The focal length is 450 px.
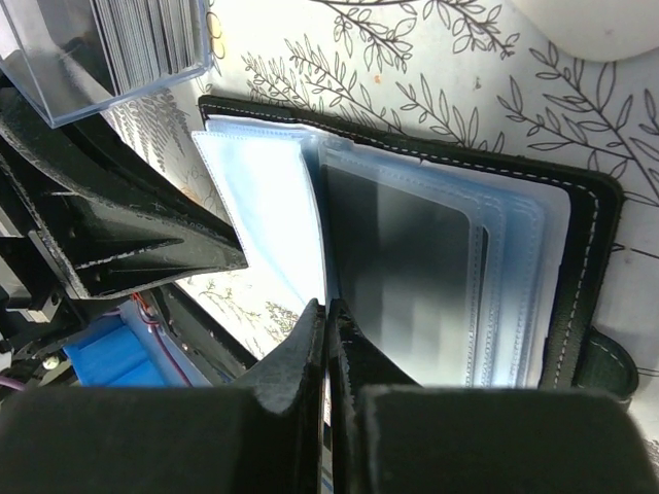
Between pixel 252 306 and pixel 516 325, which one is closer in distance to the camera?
pixel 516 325

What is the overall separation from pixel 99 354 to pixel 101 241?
690 millimetres

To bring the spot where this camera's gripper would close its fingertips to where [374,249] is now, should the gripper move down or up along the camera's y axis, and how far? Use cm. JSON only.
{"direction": "up", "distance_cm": 1.9}

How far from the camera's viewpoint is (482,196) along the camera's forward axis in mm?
108

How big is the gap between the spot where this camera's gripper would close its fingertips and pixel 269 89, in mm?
79

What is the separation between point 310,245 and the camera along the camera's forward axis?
176 mm

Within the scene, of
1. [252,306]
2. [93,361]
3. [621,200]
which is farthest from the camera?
[93,361]

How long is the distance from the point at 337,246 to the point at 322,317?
44 mm

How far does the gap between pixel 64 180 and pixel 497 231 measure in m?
0.159

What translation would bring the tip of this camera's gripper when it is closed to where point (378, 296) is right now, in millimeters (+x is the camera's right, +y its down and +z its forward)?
(18, -2, 9)

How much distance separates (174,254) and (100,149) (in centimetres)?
5.7

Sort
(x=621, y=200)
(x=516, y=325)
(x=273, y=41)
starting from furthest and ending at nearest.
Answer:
(x=273, y=41) > (x=516, y=325) > (x=621, y=200)

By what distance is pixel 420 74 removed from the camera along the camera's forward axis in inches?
4.26

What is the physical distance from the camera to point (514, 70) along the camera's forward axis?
91 mm

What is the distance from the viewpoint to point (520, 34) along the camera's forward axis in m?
0.087

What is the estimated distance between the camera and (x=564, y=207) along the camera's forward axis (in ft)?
0.307

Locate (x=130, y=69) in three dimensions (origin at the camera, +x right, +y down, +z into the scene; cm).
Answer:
(-7.0, -6.2, 15.6)

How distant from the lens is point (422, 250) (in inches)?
5.20

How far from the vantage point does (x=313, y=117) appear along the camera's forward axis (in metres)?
0.146

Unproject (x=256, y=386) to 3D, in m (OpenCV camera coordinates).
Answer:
(-0.013, 0.025, 0.078)

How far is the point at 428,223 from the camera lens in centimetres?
12.5

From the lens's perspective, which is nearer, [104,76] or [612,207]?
[612,207]

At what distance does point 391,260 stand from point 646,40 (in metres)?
0.087

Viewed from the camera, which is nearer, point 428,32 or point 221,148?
point 428,32

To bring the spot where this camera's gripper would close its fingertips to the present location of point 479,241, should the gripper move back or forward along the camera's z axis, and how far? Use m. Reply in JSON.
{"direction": "back", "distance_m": 0.034}

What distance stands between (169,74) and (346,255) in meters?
0.095

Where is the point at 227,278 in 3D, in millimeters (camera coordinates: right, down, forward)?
(-67, 21, 290)
